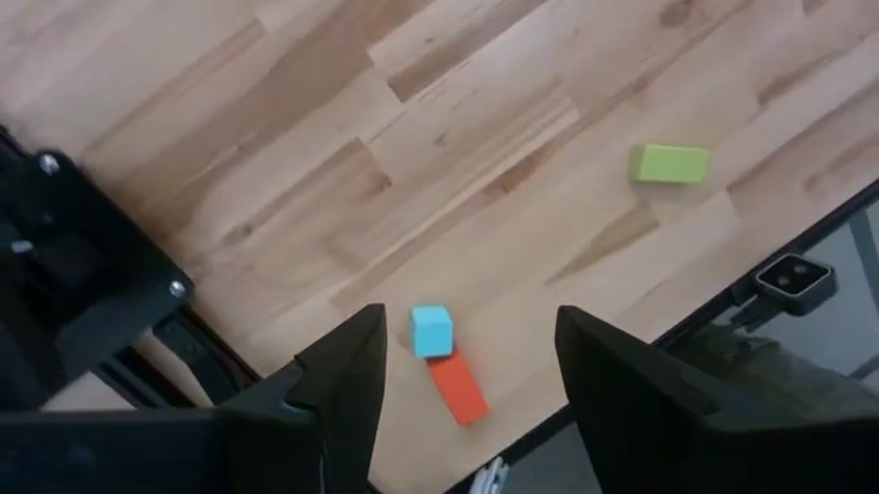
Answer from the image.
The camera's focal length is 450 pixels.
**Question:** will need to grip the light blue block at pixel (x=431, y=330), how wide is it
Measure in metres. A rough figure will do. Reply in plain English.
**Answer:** The estimated width of the light blue block at pixel (x=431, y=330) is 0.03 m.

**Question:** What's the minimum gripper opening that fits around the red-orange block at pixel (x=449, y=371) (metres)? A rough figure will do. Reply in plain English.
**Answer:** The red-orange block at pixel (x=449, y=371) is approximately 0.03 m in width.

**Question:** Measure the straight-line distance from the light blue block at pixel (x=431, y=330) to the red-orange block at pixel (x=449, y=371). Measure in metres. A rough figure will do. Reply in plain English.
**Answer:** The estimated distance from the red-orange block at pixel (x=449, y=371) to the light blue block at pixel (x=431, y=330) is 0.04 m.

